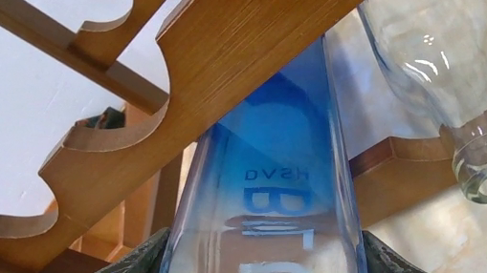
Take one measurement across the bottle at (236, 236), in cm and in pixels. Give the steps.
Physical size ≈ 5.7 cm
Edges: (166, 249), (356, 216)
Size in the image = √((356 − 166)² + (249 − 216)²) = 193 px
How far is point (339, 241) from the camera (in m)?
0.115
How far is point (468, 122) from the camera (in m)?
0.168
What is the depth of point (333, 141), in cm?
14.8
